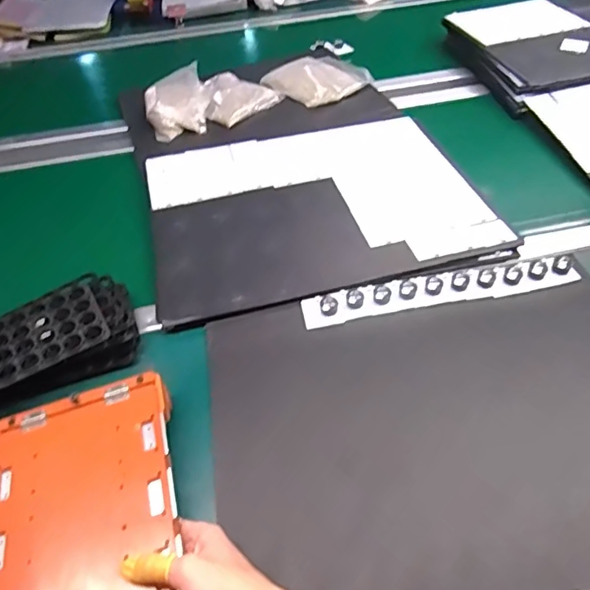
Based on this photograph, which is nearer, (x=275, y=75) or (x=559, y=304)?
(x=559, y=304)

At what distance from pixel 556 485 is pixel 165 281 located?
0.501 m

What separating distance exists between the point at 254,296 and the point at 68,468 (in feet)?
0.923

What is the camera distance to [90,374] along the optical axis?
0.580m

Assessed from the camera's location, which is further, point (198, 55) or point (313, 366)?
point (198, 55)

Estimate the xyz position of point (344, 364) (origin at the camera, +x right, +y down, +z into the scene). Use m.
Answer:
(0.054, 0.077, 0.547)

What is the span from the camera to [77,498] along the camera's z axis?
0.439m

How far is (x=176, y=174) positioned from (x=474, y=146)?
49.9 centimetres

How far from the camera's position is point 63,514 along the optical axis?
1.412 ft

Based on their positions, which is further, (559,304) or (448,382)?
(559,304)

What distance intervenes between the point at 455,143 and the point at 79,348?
0.673 m

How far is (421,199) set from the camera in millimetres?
740

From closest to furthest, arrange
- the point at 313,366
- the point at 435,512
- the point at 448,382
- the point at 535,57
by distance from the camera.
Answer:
the point at 435,512 < the point at 448,382 < the point at 313,366 < the point at 535,57

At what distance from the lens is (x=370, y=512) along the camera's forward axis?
1.460 ft

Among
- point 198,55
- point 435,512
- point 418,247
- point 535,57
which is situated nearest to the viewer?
point 435,512

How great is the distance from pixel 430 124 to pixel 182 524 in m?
0.762

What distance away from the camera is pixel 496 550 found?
414 mm

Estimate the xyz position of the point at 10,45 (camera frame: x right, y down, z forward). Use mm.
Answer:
(-724, -635, 1260)

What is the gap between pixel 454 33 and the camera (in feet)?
3.444

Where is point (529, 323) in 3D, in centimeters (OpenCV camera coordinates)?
(27.3, 3.4, 57.7)

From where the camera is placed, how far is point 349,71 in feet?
3.357

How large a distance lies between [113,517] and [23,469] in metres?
0.111

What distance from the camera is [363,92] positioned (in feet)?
3.190
